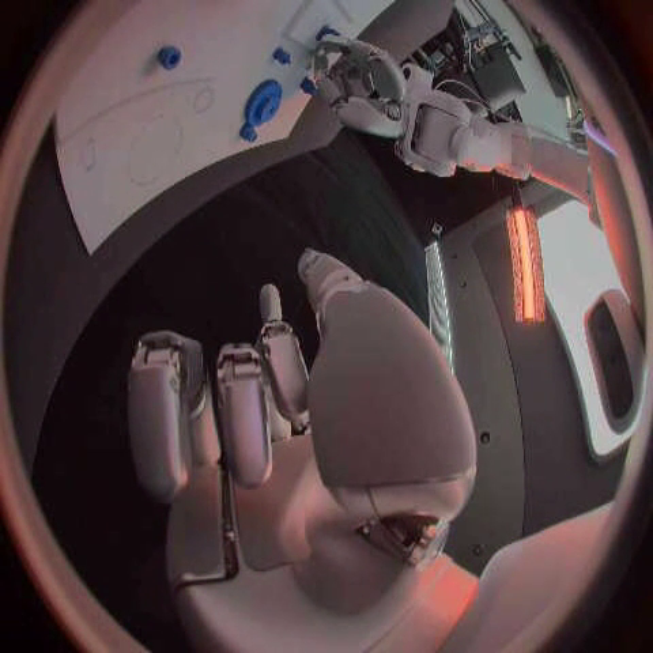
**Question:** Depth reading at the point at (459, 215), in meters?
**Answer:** 1.992 meters

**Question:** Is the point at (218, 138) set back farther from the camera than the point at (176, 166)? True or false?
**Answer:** true

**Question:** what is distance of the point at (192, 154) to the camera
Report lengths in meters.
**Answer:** 0.153 meters

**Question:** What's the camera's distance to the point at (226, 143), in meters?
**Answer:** 0.192 meters

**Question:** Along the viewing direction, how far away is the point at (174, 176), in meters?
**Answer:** 0.153 meters

